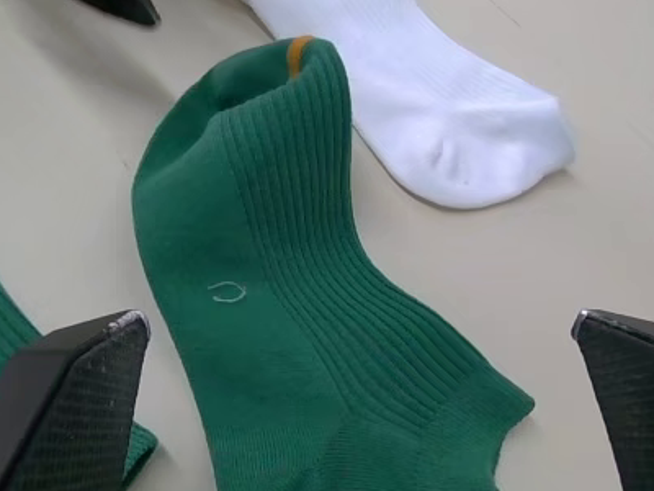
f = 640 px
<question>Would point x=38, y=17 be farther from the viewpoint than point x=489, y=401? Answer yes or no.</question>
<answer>yes</answer>
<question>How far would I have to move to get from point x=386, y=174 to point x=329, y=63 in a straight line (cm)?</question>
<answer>6.2</answer>
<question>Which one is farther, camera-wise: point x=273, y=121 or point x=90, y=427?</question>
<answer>point x=273, y=121</answer>
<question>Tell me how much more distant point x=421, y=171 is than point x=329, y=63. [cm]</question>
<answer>5.0</answer>
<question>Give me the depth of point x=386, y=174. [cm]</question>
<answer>25.8</answer>
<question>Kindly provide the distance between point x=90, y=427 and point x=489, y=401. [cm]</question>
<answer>14.8</answer>
